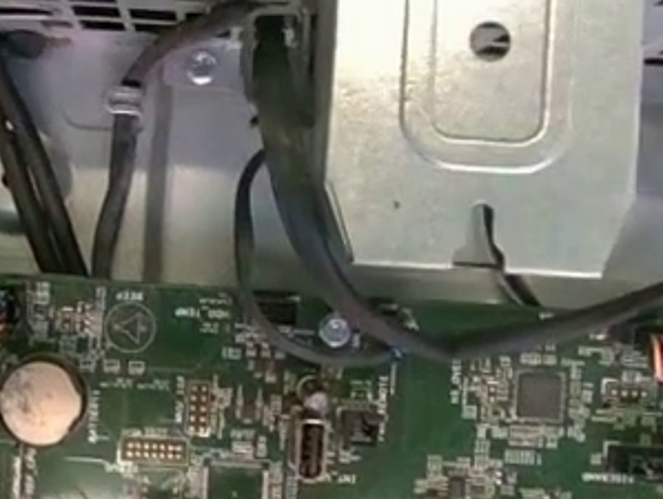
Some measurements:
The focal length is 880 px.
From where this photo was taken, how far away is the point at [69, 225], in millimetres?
~221 millimetres

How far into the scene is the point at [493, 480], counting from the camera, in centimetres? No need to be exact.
~23 centimetres

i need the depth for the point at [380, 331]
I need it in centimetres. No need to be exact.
~18 centimetres

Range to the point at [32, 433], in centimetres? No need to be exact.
~20 centimetres

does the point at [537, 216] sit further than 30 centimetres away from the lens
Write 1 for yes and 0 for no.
0

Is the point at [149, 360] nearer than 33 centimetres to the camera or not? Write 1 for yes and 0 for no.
1

